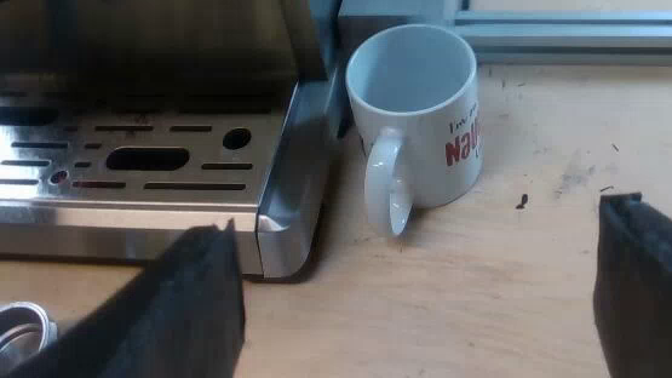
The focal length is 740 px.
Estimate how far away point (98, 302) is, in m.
0.480
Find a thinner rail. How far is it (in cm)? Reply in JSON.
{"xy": [606, 27], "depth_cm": 55.1}
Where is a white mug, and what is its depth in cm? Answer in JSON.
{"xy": [411, 118], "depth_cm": 43.3}
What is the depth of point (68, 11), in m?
0.512
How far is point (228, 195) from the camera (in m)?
0.453
